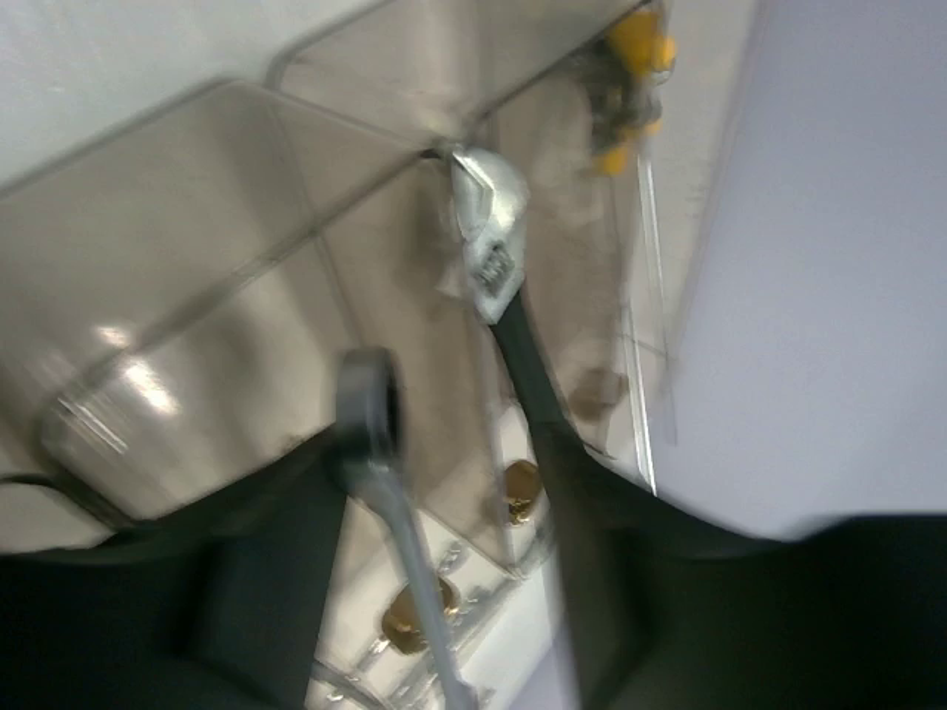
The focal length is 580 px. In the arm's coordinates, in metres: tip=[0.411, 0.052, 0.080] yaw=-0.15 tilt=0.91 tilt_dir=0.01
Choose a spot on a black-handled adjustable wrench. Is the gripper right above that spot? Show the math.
Black-handled adjustable wrench: at (497, 268)
Spot straight below the gripper: (295, 335)
Offset right in the picture ≈ 0.069 m
Offset up in the picture ≈ -0.001 m
Picture right, in the arm's axes = (cos(yaw), sin(yaw)) = (cos(-0.15), sin(-0.15)) = (0.989, -0.149)
Picture up, in the arm's axes = (-sin(yaw), cos(yaw)) = (0.149, 0.989)
Move = offset right × picture right + offset up × picture up = 0.069 × (0.989, -0.149) + (-0.001) × (0.149, 0.989) = (0.068, -0.011) m
New position = tip + move = (0.411, 0.052) + (0.068, -0.011) = (0.479, 0.041) m
Distance to move = √(0.068² + (-0.011)²) = 0.069 m
Lined up (within 0.02 m)? 0.069 ≥ 0.02, so no
